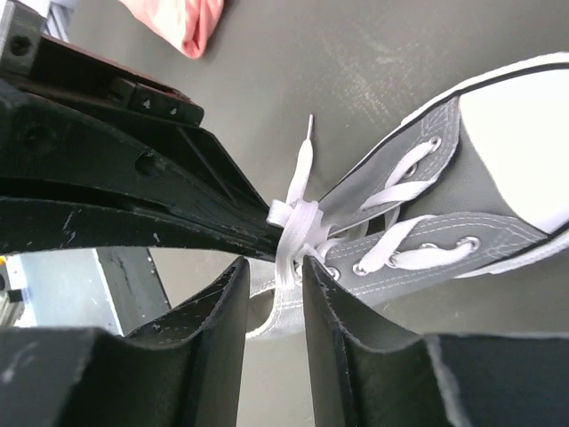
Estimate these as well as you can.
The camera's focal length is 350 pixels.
Prompt: Determine which is closer to the fingertips between the pink cloth at (187,22) and the shoe at (459,195). Use a full sentence.
Response: Of the shoe at (459,195) and the pink cloth at (187,22), the fingertips are closer to the shoe.

